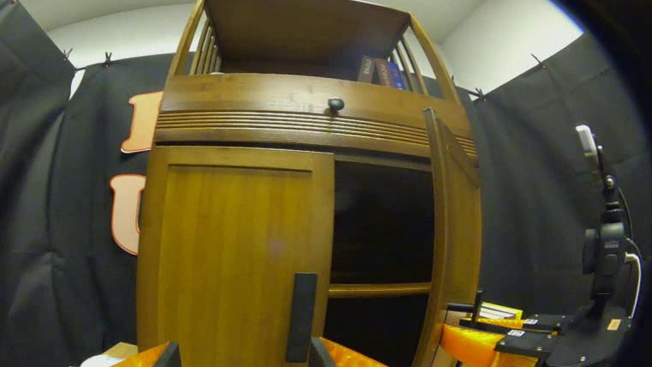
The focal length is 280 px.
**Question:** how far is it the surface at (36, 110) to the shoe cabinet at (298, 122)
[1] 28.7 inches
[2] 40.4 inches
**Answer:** 2

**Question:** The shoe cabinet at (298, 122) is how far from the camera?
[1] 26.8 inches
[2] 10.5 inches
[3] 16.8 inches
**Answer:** 3

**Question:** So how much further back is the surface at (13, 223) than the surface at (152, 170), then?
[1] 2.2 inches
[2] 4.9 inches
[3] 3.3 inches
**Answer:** 3

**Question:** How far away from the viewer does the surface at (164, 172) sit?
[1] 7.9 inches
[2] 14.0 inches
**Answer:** 2

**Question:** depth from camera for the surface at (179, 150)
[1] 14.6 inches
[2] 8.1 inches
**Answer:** 1

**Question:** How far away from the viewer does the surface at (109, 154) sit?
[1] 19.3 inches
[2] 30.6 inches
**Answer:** 2

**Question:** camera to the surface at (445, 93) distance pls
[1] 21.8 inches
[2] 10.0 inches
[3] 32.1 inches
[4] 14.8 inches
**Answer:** 1

